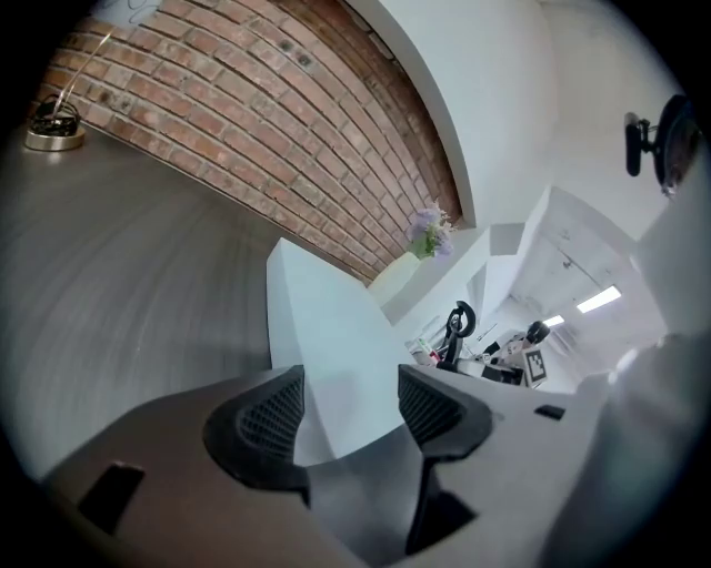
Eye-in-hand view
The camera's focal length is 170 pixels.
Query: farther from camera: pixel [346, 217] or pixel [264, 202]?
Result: Pixel [346, 217].
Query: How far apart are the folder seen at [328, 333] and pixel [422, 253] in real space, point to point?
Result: 336 mm.
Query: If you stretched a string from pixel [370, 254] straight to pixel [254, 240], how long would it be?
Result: 571 mm.
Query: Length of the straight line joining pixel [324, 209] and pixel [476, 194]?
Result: 741 mm.
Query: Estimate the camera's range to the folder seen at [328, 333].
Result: 187 mm.
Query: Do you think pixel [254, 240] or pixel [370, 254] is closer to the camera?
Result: Pixel [254, 240].
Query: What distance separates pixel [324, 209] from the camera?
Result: 576 mm.
